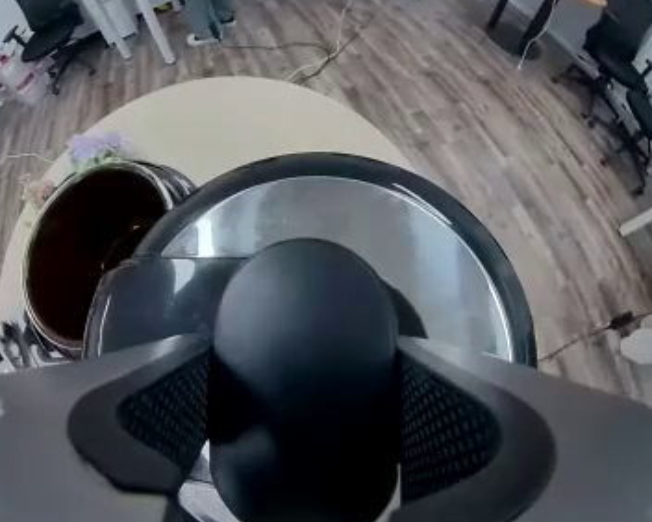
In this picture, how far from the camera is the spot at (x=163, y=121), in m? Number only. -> 0.564
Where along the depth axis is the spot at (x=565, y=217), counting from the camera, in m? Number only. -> 1.371
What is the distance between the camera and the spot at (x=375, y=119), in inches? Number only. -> 57.8
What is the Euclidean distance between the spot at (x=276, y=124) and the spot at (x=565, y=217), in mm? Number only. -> 1728
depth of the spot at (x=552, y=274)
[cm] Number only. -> 129.1
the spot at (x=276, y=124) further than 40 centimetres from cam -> Yes
